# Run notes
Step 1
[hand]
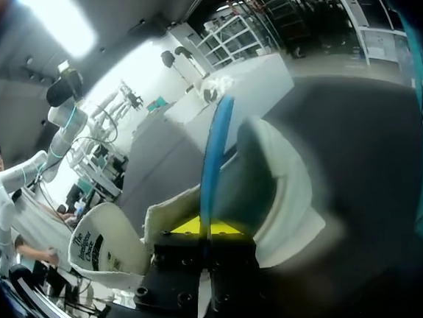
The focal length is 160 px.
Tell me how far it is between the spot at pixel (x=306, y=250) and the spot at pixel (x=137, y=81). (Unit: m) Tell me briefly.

Looks like 4.57 m.

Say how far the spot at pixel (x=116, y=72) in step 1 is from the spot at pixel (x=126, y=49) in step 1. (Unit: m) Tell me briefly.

Best guess: 0.74 m.

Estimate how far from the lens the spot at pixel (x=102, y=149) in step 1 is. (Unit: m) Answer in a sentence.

Its depth is about 3.07 m.

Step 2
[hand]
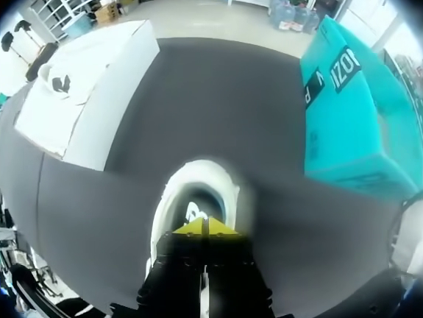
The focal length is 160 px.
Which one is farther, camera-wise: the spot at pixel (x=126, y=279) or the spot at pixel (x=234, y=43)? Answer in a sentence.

The spot at pixel (x=234, y=43) is farther.

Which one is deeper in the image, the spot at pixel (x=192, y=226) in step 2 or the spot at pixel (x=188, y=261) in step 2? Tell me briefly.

The spot at pixel (x=192, y=226) in step 2.

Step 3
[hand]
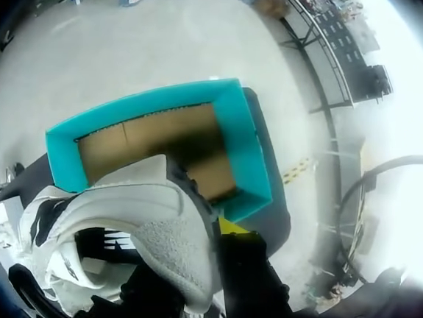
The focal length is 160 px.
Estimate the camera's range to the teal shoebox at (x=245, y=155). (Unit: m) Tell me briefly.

Close to 0.37 m.

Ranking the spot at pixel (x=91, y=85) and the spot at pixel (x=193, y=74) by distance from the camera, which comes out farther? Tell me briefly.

The spot at pixel (x=193, y=74).

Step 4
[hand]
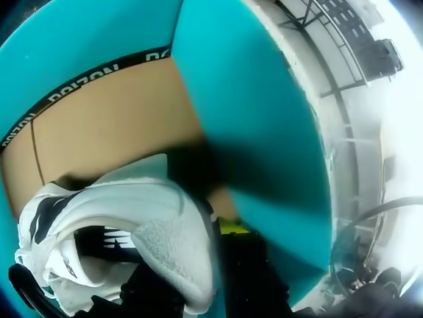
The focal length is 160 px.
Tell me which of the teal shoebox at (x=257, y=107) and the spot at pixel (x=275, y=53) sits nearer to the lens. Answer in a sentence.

The spot at pixel (x=275, y=53) is closer to the camera.

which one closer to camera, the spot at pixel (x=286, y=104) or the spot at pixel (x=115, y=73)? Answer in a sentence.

The spot at pixel (x=286, y=104) is nearer.

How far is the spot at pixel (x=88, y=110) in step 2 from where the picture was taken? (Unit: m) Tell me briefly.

About 0.15 m from the camera.

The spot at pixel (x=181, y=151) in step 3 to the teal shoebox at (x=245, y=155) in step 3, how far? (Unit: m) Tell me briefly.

Approximately 0.17 m.

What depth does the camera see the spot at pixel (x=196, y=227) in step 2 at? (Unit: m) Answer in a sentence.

That's 0.09 m.

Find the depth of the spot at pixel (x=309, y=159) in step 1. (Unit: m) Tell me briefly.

0.18 m from the camera.

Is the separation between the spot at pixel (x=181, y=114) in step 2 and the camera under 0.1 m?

Nope

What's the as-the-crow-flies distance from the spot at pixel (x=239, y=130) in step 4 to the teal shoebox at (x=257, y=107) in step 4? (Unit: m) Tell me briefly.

Approximately 0.03 m.

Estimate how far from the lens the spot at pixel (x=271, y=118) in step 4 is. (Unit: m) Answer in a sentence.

The depth is 0.09 m.

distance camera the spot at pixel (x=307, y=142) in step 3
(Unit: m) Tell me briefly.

About 1.82 m from the camera.

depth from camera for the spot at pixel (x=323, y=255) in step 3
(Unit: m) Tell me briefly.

Maybe 2.27 m.

